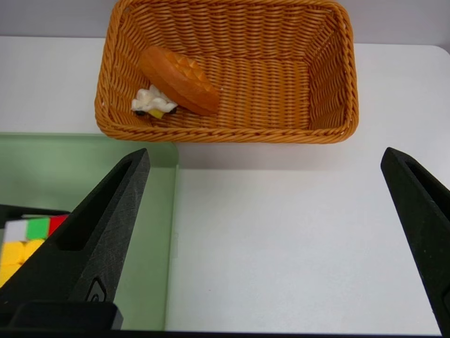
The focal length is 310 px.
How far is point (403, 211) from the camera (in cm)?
9.6
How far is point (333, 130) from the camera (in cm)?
33.4
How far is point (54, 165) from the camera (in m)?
0.408
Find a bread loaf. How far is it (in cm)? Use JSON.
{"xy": [180, 79], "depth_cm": 36.5}
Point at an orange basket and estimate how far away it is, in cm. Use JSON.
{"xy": [227, 136], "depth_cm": 33.2}
